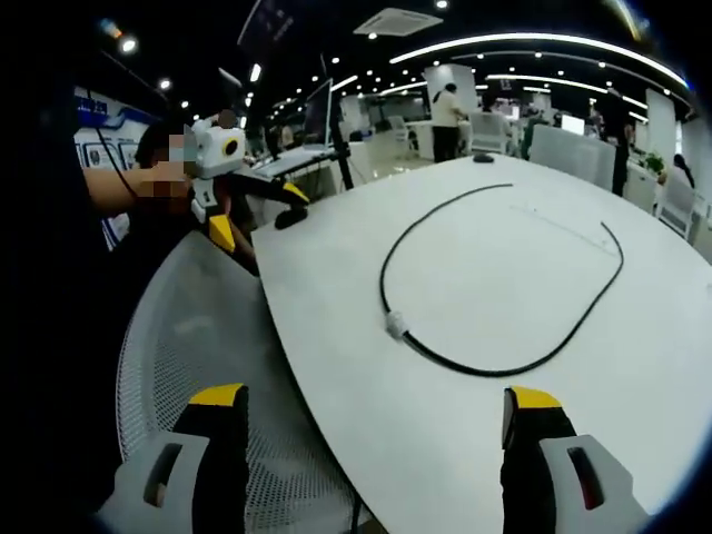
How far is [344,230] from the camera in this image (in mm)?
509

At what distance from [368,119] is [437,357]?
618.8cm

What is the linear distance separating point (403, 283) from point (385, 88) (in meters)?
6.426

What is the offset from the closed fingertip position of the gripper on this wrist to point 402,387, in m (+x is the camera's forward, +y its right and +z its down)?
(0.092, 0.032, 0.050)

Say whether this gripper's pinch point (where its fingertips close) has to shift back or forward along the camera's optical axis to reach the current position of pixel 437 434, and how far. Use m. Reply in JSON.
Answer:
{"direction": "forward", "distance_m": 0.046}

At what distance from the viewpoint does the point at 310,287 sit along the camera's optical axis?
14.74 inches

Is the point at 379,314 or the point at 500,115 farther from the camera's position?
the point at 500,115

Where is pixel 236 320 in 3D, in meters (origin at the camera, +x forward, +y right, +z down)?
(0.291, -0.182, 0.061)

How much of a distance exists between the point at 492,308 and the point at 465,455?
183mm

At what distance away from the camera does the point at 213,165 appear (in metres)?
0.227

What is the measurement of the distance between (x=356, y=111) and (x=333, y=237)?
5.917 meters

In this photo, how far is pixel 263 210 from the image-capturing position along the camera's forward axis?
173.8cm

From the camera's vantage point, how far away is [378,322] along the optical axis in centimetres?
29.3

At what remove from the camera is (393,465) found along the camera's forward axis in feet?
0.513

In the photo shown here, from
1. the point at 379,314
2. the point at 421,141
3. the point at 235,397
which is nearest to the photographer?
the point at 235,397

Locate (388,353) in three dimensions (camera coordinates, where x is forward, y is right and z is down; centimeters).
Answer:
(25.4, 2.5, 8.5)

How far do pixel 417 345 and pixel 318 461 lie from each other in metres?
0.164

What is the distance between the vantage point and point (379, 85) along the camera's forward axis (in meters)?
4.527

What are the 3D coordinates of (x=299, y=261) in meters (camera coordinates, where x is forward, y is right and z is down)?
(0.444, -0.129, -0.029)

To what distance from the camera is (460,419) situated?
0.177 m

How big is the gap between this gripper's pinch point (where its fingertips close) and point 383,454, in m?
0.105

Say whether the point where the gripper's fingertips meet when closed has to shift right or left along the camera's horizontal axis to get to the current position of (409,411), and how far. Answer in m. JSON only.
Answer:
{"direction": "right", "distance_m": 0.037}

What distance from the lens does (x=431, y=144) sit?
3.635 m

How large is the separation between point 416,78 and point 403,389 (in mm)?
6791

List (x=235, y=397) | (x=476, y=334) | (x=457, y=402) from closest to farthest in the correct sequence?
(x=235, y=397) → (x=457, y=402) → (x=476, y=334)

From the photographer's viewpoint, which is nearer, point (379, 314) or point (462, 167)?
point (379, 314)

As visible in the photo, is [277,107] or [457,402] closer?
[457,402]
